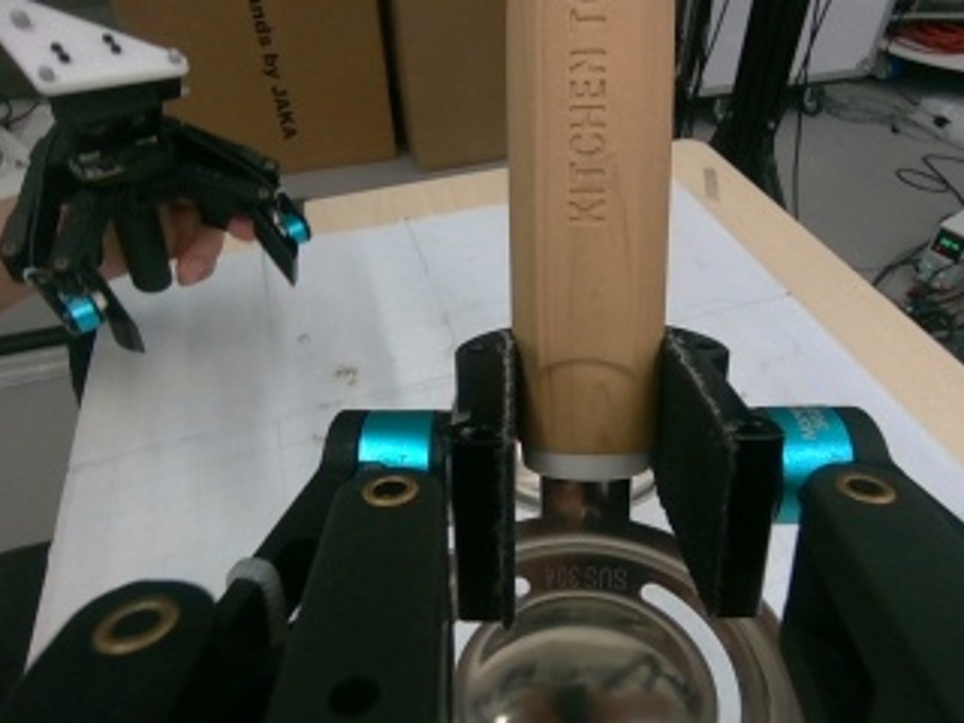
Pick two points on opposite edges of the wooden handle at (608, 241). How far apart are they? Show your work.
Physical size ≈ 2.3 cm
Endpoints: (510, 241), (667, 241)
Size in pixels = 667 - 510 = 157 px
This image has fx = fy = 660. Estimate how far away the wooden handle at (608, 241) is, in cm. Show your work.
Distance = focal length · physical size / size in pixels = 660 · 2.3 / 157 = 9.7 cm
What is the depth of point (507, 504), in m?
0.075
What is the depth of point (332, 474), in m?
0.078
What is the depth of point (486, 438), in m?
0.076
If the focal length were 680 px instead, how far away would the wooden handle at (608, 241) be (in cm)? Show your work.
Distance = focal length · physical size / size in pixels = 680 · 2.3 / 157 = 10.0 cm
